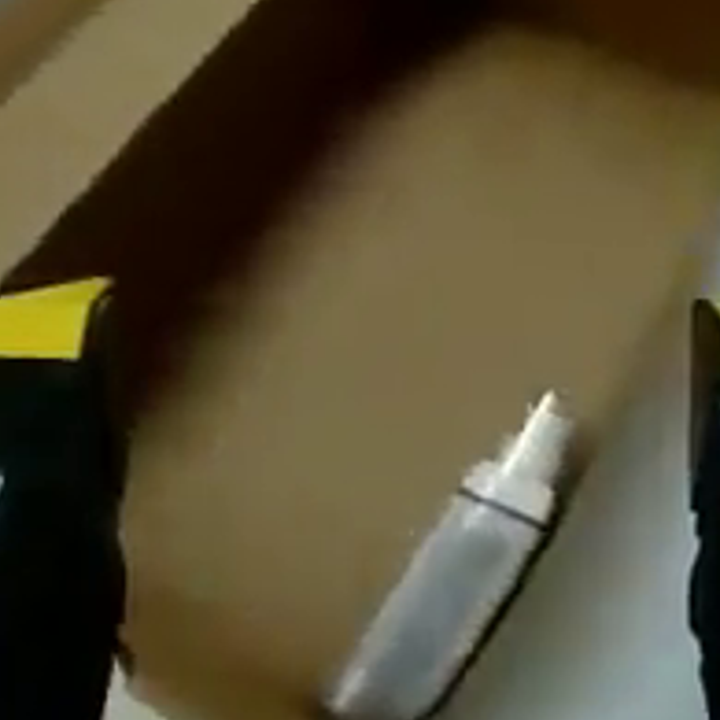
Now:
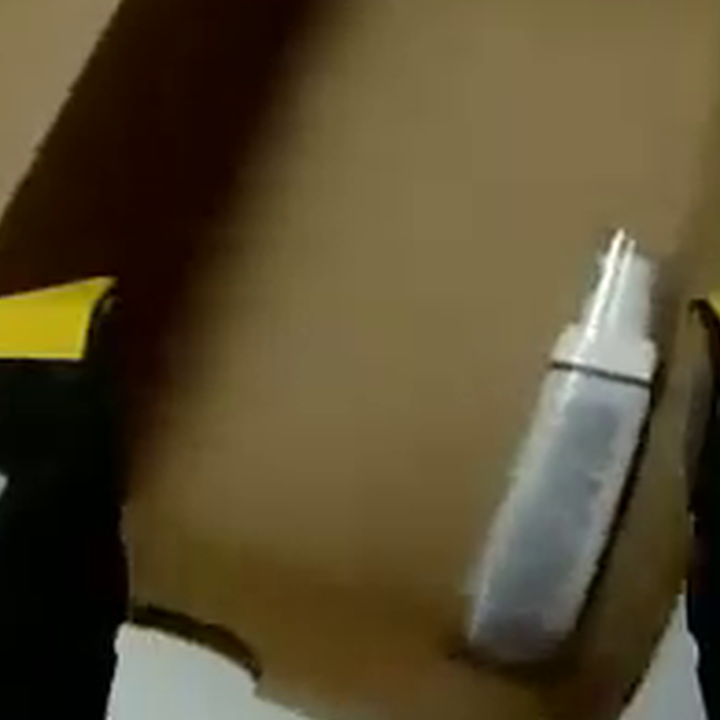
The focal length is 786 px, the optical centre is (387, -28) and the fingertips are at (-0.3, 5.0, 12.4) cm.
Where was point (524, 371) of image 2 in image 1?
[440, 490]
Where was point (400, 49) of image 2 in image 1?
[392, 204]
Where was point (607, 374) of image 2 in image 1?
[506, 510]
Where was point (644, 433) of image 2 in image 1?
[529, 566]
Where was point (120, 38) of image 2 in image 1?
[145, 144]
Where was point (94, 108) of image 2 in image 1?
[109, 198]
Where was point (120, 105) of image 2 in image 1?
[131, 201]
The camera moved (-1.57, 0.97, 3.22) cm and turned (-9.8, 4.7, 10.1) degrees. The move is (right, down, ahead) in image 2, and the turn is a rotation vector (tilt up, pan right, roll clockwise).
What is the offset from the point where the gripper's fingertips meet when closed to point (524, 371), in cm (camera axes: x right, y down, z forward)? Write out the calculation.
Match in image 1: (440, 490)
Lens distortion: too large to triangulate
Depth by eye ≈ 19.6 cm
Right of the camera ≈ 3.8 cm
Down from the camera ≈ 11.1 cm
Offset = (right, down, depth) - fingertips = (3.8, 11.1, 19.6) - (-0.3, 5.0, 12.4) = (4.1, 6.1, 7.2) cm
Between the fingers? no
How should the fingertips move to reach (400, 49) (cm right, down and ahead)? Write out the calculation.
Match in image 1: (392, 204)
Lens distortion: small
Without the rotation = (392, 204) rotated by (9.8, -4.7, -10.1) degrees = (356, 66)
Shift in x = 356 - 400 = -44 px
Pixels from centre = 356 - 387 = -31 px
Depth = (focal length · move right - pixels from centre · move ahead) / shift = (786 · (-1.57) - (-31) · 3.22) / (-44) = (-1234.02 - (-99.82)) / (-44) = -1134.2 / (-44) = 25.8 cm
Right of the camera = (x - centre x) · depth / focal length = (400 - 387) · 25.8 / 786 = 0.4 cm
Down from the camera = (y - centre y) · depth / focal length = (49 - (-28)) · 25.8 / 786 = 2.5 cm
Offset = (right, down, depth) - fingertips = (0.4, 2.5, 25.8) - (-0.3, 5.0, 12.4) = (0.7, -2.5, 13.4) cm
Between the fingers? no
